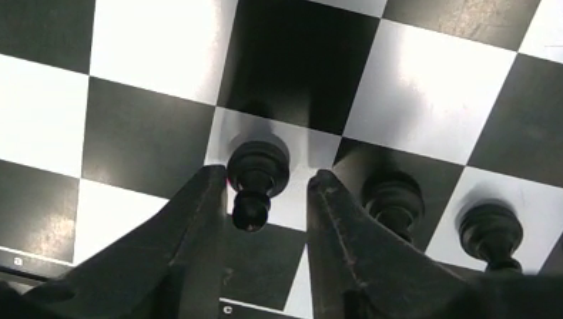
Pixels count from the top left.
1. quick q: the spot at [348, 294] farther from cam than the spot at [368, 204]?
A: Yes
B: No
B: No
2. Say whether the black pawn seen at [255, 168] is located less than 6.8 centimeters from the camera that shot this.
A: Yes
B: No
B: No
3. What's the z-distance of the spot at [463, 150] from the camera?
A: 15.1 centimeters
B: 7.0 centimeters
A: 15.1 centimeters
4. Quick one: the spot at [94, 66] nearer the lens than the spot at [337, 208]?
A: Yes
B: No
B: No
